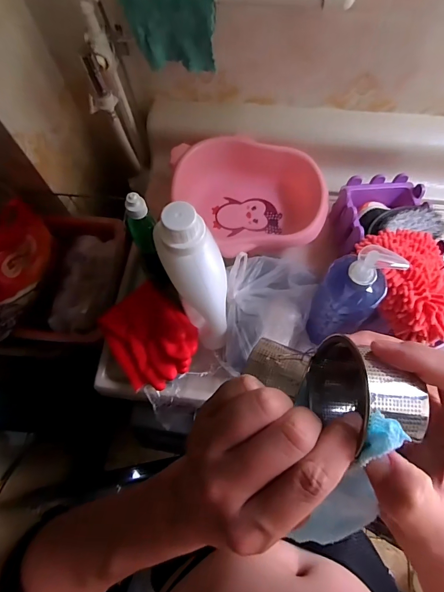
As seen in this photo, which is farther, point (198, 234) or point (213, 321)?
point (213, 321)

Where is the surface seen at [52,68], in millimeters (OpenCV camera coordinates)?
(-323, -434, 729)

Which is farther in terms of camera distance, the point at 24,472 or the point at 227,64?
the point at 24,472

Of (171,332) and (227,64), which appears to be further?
(227,64)

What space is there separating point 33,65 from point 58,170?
7.14 inches

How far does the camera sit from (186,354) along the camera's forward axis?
54.8 centimetres

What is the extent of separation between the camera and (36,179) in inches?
28.55

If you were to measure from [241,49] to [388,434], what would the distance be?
0.717 meters

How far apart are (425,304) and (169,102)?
0.626 meters

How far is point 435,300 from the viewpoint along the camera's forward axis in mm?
492

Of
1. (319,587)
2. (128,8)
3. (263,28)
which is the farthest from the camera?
(263,28)

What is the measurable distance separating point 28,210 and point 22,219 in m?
0.030

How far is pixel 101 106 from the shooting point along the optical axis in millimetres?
666

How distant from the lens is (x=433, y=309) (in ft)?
1.606

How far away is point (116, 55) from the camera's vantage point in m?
0.688

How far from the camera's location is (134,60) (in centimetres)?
71.4

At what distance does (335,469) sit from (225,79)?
74.8 centimetres

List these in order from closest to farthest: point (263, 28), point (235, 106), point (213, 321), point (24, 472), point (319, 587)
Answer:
1. point (319, 587)
2. point (213, 321)
3. point (263, 28)
4. point (235, 106)
5. point (24, 472)

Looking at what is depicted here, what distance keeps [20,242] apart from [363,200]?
636 millimetres

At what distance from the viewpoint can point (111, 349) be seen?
2.034 feet

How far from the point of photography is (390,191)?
693 mm

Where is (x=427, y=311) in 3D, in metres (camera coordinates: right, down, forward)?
(0.292, 0.024, 0.494)

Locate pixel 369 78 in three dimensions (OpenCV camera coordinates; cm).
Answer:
(27.8, -40.4, 68.1)
